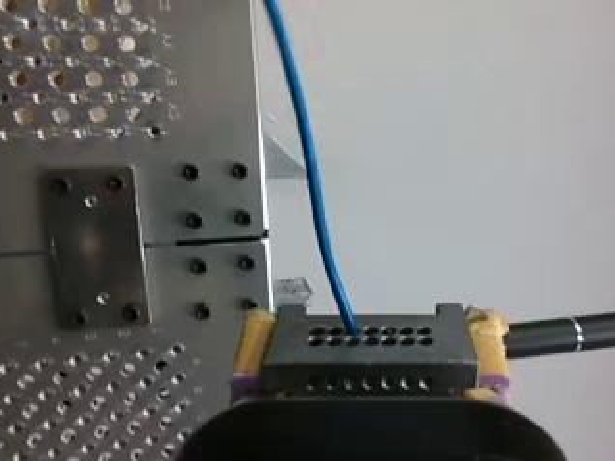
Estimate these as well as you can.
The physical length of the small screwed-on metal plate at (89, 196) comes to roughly 95 millimeters.
